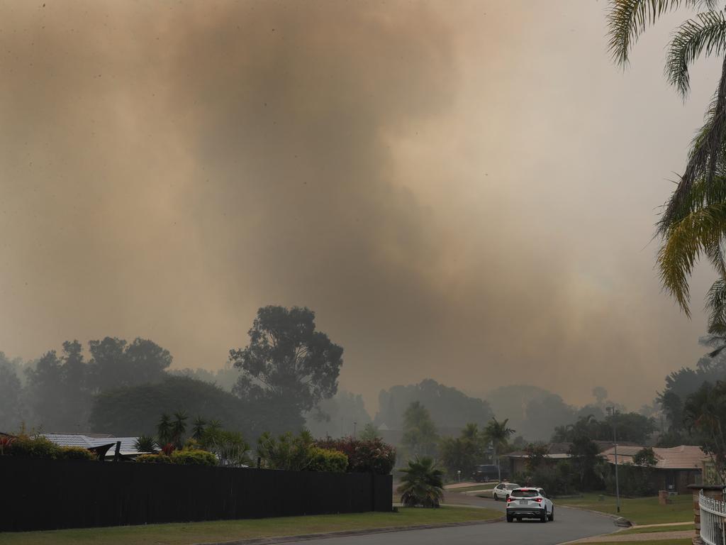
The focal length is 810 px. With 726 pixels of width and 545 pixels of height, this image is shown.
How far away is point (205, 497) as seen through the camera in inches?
1245

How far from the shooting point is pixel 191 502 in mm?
30703

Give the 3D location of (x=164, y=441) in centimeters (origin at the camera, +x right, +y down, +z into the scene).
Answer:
(-1420, 1206, 5794)

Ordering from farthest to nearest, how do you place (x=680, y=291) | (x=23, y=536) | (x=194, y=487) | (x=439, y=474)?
(x=439, y=474), (x=194, y=487), (x=23, y=536), (x=680, y=291)

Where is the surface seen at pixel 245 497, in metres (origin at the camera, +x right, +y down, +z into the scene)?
(-5.02, 9.59, 34.56)

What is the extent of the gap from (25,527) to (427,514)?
2863 cm

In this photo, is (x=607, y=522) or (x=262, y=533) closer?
(x=262, y=533)

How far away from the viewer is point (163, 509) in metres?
29.1

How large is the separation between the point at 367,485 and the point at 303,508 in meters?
7.57

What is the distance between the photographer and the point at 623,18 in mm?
18406

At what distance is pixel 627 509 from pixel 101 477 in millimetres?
53273

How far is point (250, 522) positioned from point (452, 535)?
807 centimetres

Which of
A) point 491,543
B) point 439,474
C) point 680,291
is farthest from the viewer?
point 439,474

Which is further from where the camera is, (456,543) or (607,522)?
(607,522)

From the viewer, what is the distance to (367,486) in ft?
151

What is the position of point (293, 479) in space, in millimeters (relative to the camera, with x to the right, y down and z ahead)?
(-3320, 9824, 38438)

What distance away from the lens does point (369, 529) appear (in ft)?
109

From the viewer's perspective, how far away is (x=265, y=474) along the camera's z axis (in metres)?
36.2

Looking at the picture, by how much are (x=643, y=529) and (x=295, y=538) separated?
19.3m

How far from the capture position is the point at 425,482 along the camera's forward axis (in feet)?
187

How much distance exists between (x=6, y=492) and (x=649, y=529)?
28.5 m

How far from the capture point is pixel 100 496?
2595 centimetres

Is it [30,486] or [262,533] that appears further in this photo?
[262,533]
